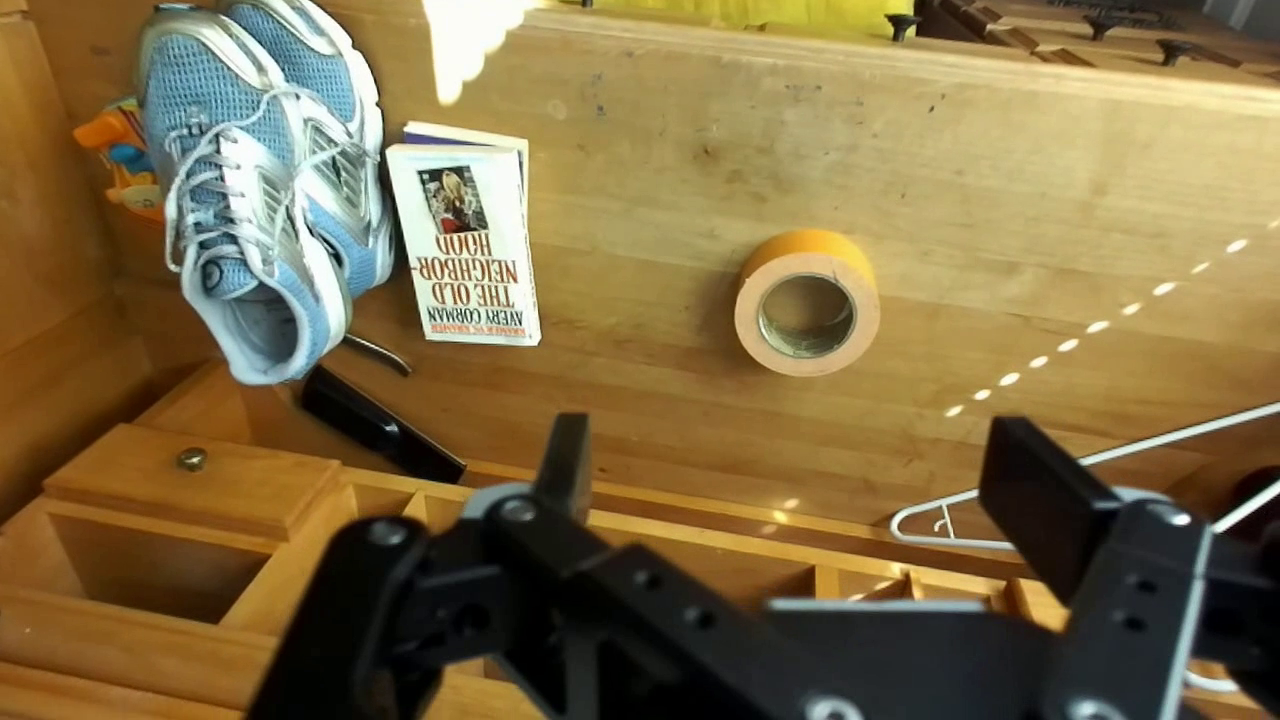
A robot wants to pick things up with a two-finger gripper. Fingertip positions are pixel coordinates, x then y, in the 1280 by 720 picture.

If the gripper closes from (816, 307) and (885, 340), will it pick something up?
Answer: Yes

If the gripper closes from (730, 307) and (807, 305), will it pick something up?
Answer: Yes

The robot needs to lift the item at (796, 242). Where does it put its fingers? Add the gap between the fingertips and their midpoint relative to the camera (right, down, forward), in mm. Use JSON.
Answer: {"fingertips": [[725, 305], [813, 299]], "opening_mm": 76, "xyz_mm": [107, -53, 640]}

